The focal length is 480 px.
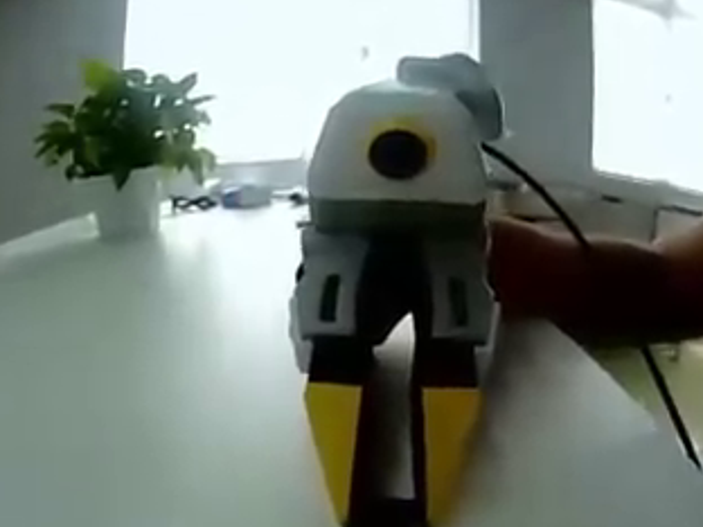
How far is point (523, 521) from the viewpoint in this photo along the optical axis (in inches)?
5.75

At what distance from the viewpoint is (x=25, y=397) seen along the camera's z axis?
0.789 feet

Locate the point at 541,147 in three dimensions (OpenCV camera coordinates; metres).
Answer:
(0.940, -0.620, 2.238)

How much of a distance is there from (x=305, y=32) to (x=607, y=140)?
5.443 feet

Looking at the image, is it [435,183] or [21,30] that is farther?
[21,30]

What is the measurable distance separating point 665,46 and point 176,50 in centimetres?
268.8

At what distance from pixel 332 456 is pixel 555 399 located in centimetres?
14.1

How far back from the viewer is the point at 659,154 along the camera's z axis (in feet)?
7.524

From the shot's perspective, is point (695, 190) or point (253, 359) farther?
point (695, 190)

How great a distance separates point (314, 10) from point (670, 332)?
233.4 cm

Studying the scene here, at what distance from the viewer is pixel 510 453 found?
0.188m

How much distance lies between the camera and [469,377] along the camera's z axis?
0.567ft

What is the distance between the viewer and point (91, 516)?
5.79 inches

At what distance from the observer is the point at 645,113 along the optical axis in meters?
2.249

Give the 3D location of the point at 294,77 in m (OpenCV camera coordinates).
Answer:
(-0.285, -0.941, 2.257)

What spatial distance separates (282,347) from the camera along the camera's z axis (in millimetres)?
309

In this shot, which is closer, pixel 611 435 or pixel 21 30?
pixel 611 435

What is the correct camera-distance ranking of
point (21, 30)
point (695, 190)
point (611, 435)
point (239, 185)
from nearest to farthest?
point (611, 435)
point (239, 185)
point (21, 30)
point (695, 190)

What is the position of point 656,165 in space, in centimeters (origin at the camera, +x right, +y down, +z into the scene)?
(171.7, -65.2, 230.8)

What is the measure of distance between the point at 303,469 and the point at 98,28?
266.4 cm

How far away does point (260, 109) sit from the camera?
228.5cm

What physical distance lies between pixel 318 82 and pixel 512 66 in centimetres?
95.4

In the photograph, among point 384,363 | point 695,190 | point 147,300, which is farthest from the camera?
point 695,190
